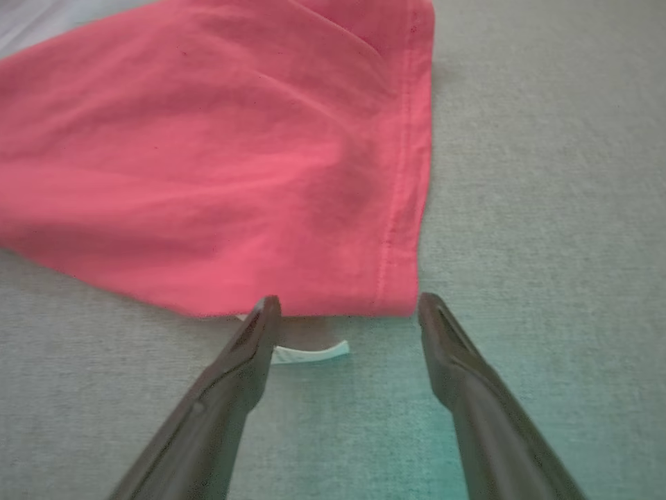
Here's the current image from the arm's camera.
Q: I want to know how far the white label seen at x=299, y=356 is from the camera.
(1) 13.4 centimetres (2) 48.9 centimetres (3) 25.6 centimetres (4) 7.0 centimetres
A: 1
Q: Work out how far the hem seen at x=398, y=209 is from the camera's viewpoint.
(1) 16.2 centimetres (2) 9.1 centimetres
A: 1
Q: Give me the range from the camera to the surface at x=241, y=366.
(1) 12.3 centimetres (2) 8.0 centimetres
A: 2
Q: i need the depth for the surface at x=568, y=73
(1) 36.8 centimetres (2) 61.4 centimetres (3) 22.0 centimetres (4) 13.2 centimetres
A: 3
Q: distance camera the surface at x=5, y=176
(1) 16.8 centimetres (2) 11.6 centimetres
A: 1
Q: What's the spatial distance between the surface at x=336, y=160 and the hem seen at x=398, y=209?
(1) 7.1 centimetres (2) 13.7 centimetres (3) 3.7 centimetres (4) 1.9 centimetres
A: 3
